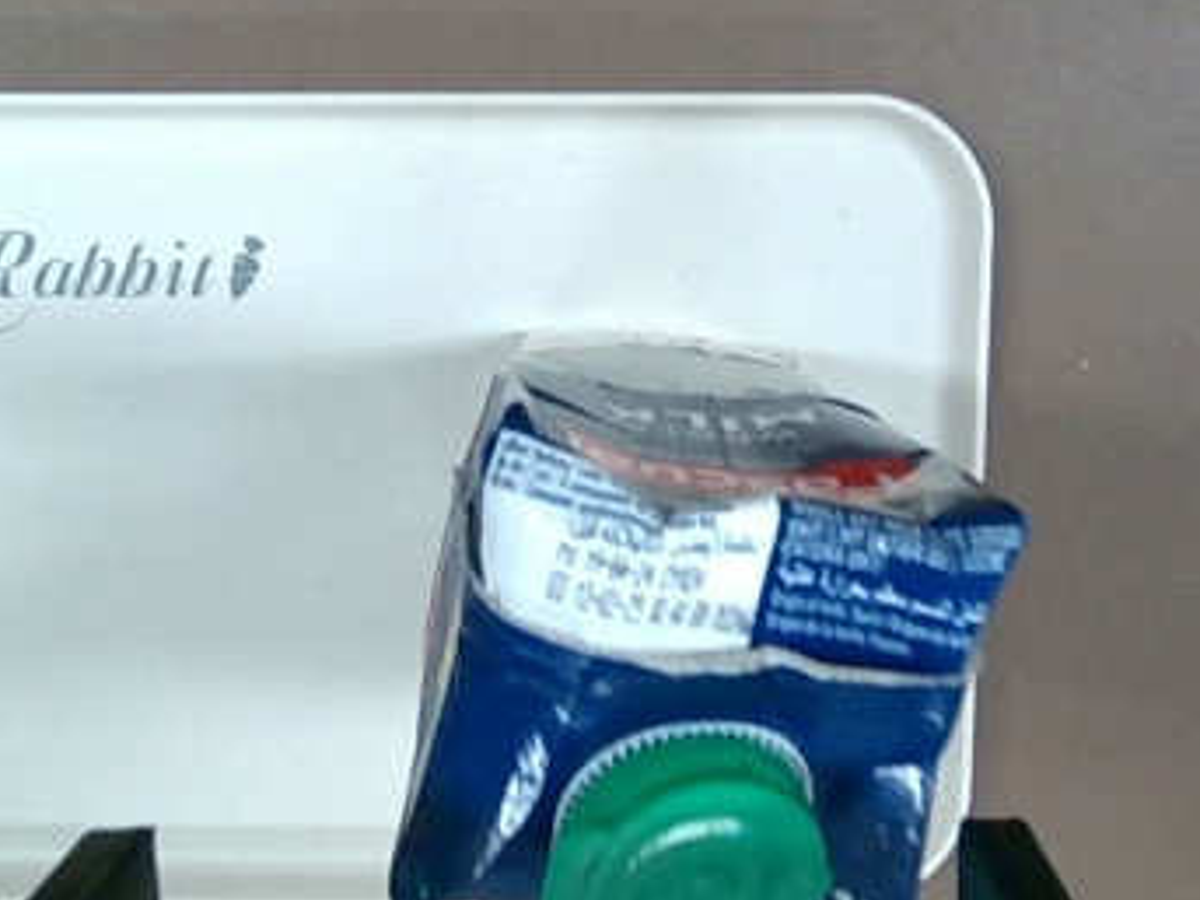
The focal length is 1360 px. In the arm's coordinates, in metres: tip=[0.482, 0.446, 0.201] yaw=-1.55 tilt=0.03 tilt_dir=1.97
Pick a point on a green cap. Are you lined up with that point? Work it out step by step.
Green cap: pixel (676, 866)
Going straight down, the gripper lands at: (559, 845)
Error right in the picture ≈ 0.014 m
Error up in the picture ≈ 0.003 m
Picture right, in the arm's axes = (cos(yaw), sin(yaw)) = (cos(-1.55), sin(-1.55)) = (0.021, -1.000)
Picture up, in the arm's axes = (-sin(yaw), cos(yaw)) = (1.000, 0.021)
Move = error right · picture right + error up · picture up = 0.014 · (0.021, -1.000) + 0.003 · (1.000, 0.021) = (0.003, -0.014) m
Goal = tip + move = (0.482, 0.446) + (0.003, -0.014) = (0.485, 0.432) m
Length of the move = √(0.003² + (-0.014)²) = 0.014 m
Lined up (within 0.02 m)? 0.014 < 0.02, so yes
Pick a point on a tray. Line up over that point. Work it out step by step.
Tray: pixel (155, 523)
Going straight down, the gripper lands at: (559, 845)
Error right in the picture ≈ -0.123 m
Error up in the picture ≈ -0.009 m (measured in the arm's xy plane; from this camera angle, the point appears above the landing spot)
Picture right, in the arm's axes = (cos(yaw), sin(yaw)) = (cos(-1.55), sin(-1.55)) = (0.021, -1.000)
Picture up, in the arm's axes = (-sin(yaw), cos(yaw)) = (1.000, 0.021)
Move = error right · picture right + error up · picture up = -0.123 · (0.021, -1.000) + (-0.009) · (1.000, 0.021) = (-0.012, 0.123) m
Goal = tip + move = (0.482, 0.446) + (-0.012, 0.123) = (0.470, 0.569) m
Length of the move = √((-0.012)² + 0.123²) = 0.124 m
Lined up before moving (within 0.02 m)? 0.124 ≥ 0.02, so no
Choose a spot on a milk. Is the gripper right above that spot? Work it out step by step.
Milk: pixel (711, 628)
Going straight down, the gripper lands at: (559, 845)
Error right in the picture ≈ 0.019 m
Error up in the picture ≈ 0.029 m
Picture right, in the arm's axes = (cos(yaw), sin(yaw)) = (cos(-1.55), sin(-1.55)) = (0.021, -1.000)
Picture up, in the arm's axes = (-sin(yaw), cos(yaw)) = (1.000, 0.021)
Move = error right · picture right + error up · picture up = 0.019 · (0.021, -1.000) + 0.029 · (1.000, 0.021) = (0.029, -0.018) m
Goal = tip + move = (0.482, 0.446) + (0.029, -0.018) = (0.511, 0.428) m
Length of the move = √(0.029² + (-0.018)²) = 0.034 m
Lined up (within 0.02 m)? 0.034 ≥ 0.02, so no
